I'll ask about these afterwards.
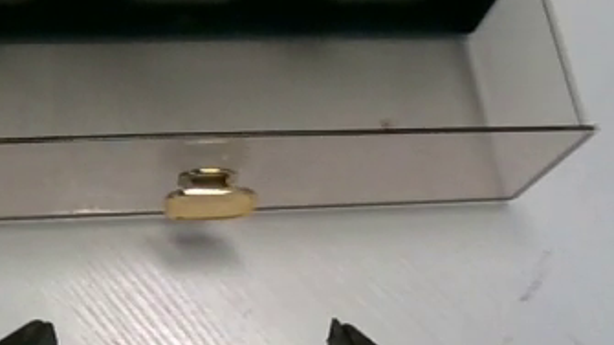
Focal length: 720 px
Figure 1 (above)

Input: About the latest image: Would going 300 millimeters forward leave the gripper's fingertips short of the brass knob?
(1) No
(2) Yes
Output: 1
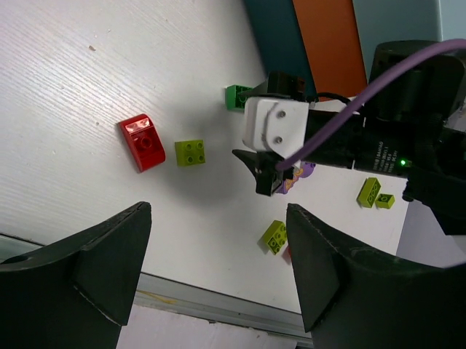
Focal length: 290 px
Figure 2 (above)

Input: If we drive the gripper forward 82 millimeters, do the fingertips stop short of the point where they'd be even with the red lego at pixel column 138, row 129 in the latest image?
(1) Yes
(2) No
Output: 1
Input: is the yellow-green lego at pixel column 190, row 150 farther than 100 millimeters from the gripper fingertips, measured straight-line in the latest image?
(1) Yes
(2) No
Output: 1
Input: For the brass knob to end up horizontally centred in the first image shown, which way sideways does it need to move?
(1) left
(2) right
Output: 2
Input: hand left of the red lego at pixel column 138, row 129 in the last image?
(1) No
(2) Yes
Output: 1
